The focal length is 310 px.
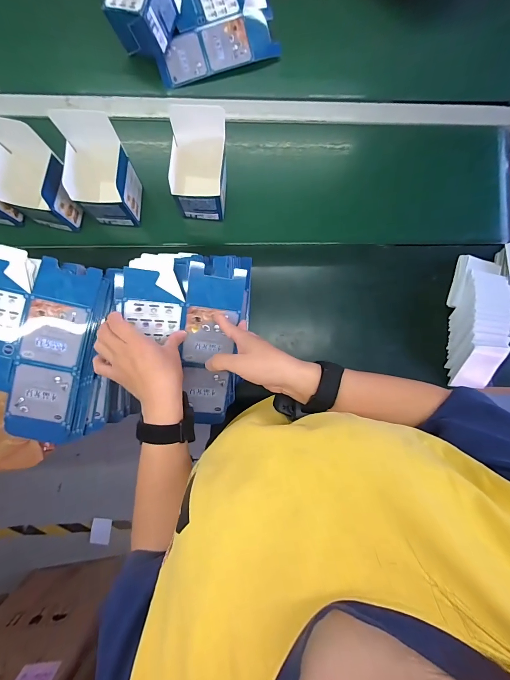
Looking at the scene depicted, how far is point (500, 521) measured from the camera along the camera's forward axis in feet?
0.608

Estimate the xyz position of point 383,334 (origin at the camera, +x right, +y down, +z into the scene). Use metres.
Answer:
(0.263, -0.011, 0.638)

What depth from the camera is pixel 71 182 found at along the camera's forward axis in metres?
0.494

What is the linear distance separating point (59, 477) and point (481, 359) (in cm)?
146.6

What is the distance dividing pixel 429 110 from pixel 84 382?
2.721 ft

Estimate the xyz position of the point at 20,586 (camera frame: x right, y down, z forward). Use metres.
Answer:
(-0.861, 0.903, 1.140)

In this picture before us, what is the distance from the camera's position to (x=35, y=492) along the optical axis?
124.4 cm

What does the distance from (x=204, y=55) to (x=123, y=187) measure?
32.2 centimetres

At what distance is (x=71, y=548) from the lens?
1204 mm

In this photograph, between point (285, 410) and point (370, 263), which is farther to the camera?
point (370, 263)

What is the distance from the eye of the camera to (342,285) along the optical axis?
2.072 feet

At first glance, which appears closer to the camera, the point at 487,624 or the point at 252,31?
the point at 487,624

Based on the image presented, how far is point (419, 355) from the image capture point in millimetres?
635

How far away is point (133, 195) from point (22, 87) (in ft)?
2.684

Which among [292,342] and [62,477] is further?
[62,477]

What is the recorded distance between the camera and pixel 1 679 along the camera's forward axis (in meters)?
0.783

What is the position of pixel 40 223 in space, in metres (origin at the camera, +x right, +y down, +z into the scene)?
(-0.398, -0.215, 0.576)

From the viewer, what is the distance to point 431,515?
19.6 centimetres

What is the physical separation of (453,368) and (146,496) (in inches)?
23.05

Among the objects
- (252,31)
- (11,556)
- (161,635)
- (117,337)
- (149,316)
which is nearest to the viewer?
(161,635)

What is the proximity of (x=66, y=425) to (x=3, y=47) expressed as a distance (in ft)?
3.628

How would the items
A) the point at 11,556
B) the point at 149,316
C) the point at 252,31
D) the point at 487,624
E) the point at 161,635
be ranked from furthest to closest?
the point at 11,556, the point at 252,31, the point at 149,316, the point at 161,635, the point at 487,624

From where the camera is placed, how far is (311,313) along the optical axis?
0.615 m
